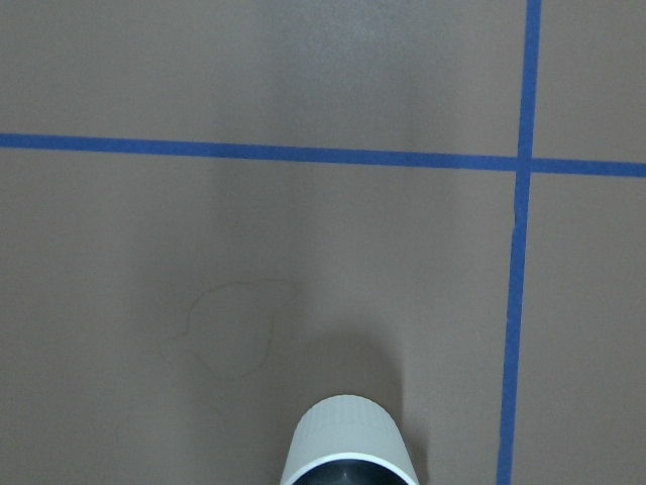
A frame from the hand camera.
Estimate how far from the lens the spot at (415, 161) is. Measure in centimetres.
Answer: ~32.6 centimetres.
Work out how far the spot at (450, 113) is from the camera's viewpoint. Measure in centimetres.
Answer: ~32.5 centimetres.
Is the spot at (593, 439) at less than 60 centimetres from the camera? True or false?
Answer: True.
In this picture, how far from the camera is the spot at (479, 345) (centimetres)?
Answer: ~32.8 centimetres.
Is distance camera to the spot at (474, 452) smaller than 40 centimetres? True or false?
Answer: True.
